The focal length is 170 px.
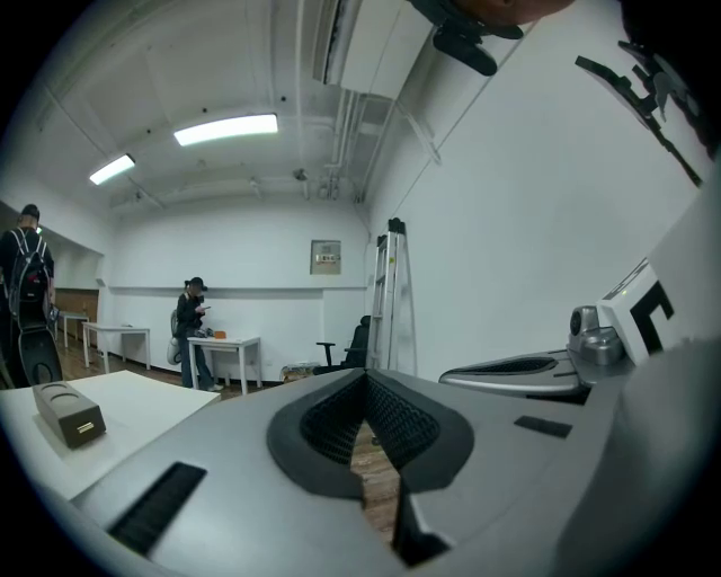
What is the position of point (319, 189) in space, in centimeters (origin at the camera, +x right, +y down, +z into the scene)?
(-70.9, -153.8, 248.2)

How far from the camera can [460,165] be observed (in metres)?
0.805

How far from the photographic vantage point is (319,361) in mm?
2360

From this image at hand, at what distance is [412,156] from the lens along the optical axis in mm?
1278

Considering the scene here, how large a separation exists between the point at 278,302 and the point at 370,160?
2436 millimetres

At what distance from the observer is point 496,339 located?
0.668 meters

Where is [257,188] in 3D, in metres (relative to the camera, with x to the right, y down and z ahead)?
(-1.591, -1.455, 2.115)

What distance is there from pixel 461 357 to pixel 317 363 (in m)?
2.025

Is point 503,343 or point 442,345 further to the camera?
point 442,345

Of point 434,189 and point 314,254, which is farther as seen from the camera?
point 314,254

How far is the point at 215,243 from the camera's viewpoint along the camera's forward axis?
2.150 meters

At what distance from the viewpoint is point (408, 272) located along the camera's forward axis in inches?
59.57

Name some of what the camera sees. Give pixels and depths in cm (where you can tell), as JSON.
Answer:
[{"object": "black office chair", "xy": [361, 340], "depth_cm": 208.1}, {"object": "ceiling strip lights", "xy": [225, 129]}, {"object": "standing person", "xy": [192, 327]}, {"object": "aluminium ladder", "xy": [389, 299], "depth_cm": 134.4}]

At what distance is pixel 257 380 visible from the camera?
2.054m

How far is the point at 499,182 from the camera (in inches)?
23.33

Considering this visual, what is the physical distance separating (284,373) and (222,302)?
1.421 metres

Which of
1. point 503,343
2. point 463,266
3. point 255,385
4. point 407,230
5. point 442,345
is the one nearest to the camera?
point 503,343

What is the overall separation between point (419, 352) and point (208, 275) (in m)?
2.996
